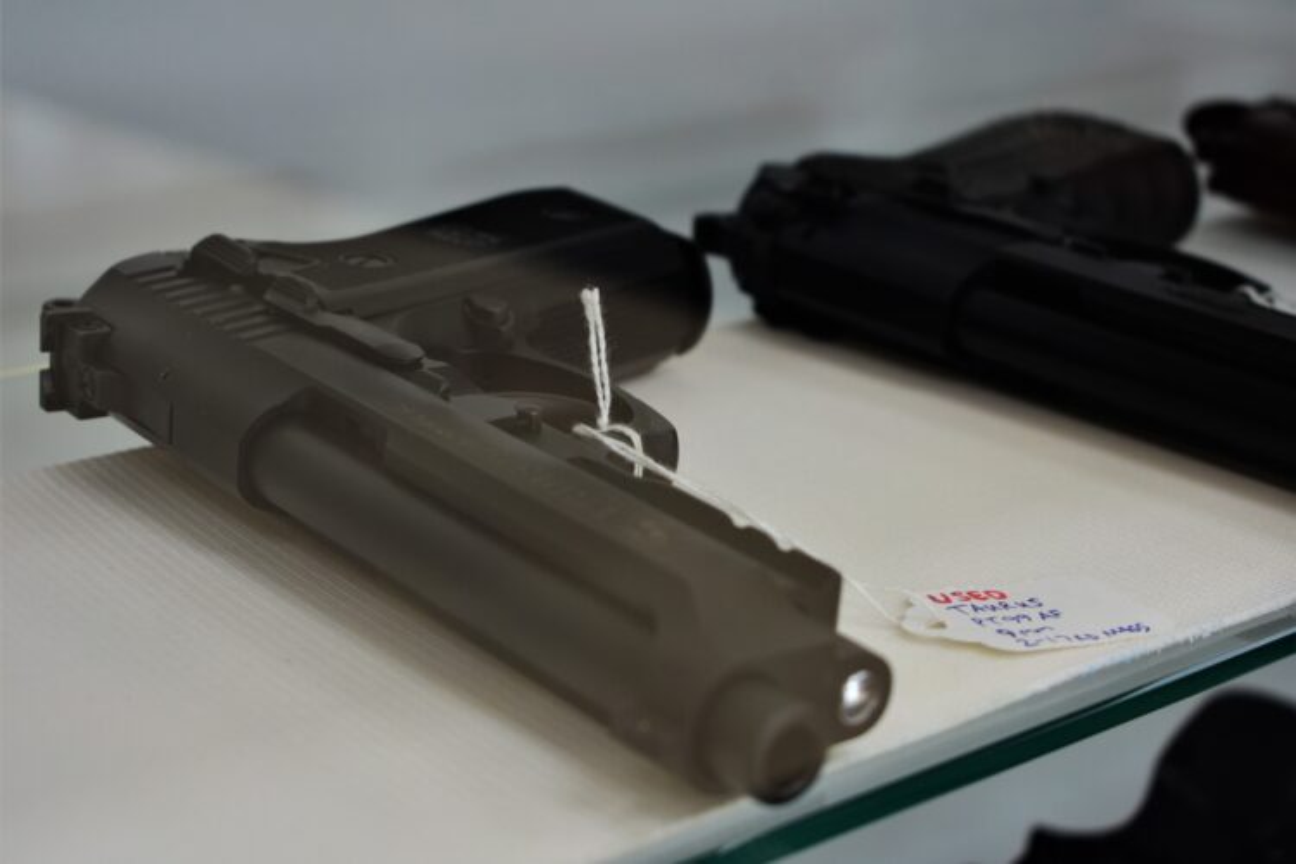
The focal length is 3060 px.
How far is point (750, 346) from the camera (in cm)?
75.3
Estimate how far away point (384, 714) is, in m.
0.541
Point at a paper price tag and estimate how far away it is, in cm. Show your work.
Position in the image: (1032, 614)
Edges: (904, 614), (1167, 617)
Apparent size = √((1167 − 904)² + (617 − 614)²) = 263 px
Actual size ≈ 5.0 cm
Distance = focal length × actual size ÷ apparent size = 3060 × 5.0 ÷ 263 = 58.2 cm
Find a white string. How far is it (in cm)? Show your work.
Position in the image: (635, 438)
Edges: (583, 292), (780, 548)
Apparent size = √((780 − 583)² + (548 − 292)²) = 323 px
Actual size ≈ 6.3 cm
Distance = focal length × actual size ÷ apparent size = 3060 × 6.3 ÷ 323 = 59.7 cm
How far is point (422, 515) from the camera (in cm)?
55.1
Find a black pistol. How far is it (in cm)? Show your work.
Position in the image: (491, 458)
Edges: (132, 258), (878, 714)
Apparent size = √((878 − 132)² + (714 − 258)²) = 874 px
Actual size ≈ 16.4 cm
Distance = focal length × actual size ÷ apparent size = 3060 × 16.4 ÷ 874 = 57.4 cm
